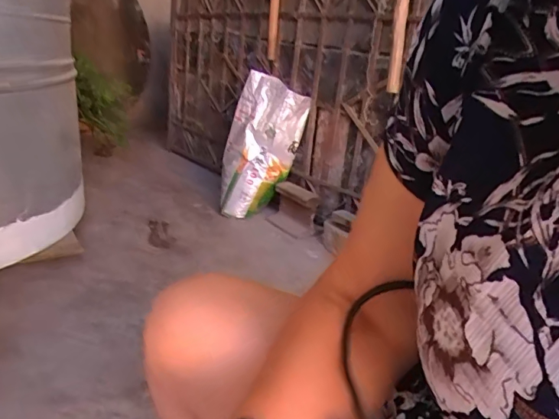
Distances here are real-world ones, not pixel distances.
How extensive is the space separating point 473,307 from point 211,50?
6.320 ft

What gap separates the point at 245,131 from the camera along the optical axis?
5.375ft

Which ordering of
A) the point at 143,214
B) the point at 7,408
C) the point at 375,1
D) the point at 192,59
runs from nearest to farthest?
the point at 7,408 < the point at 375,1 < the point at 143,214 < the point at 192,59

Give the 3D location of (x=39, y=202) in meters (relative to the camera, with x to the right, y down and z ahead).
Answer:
(-0.699, -0.021, 1.355)

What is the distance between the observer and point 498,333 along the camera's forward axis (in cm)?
18.0

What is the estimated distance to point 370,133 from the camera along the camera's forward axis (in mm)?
1478

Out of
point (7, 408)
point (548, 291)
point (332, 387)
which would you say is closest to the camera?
point (548, 291)

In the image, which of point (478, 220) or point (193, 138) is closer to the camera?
point (478, 220)

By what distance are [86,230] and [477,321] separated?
142.9 cm

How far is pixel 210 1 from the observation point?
1.80 meters

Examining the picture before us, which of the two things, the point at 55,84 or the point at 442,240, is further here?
the point at 55,84

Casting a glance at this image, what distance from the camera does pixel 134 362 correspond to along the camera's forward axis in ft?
3.26

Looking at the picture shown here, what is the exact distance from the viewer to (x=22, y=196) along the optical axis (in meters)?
1.26

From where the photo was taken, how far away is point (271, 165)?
170.5 cm

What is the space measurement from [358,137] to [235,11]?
703mm

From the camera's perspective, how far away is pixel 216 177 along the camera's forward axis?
2266mm

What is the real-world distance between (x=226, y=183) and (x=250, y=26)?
0.60 meters

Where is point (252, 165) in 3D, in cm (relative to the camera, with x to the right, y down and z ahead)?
(-9.7, -15.9, 168.8)

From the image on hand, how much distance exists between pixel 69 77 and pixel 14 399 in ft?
2.72

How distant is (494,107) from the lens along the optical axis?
204 mm

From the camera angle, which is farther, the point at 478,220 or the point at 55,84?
the point at 55,84

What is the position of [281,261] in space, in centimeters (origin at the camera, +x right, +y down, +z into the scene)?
(0.5, 16.5, 148.8)

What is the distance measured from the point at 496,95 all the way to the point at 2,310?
1.21 metres
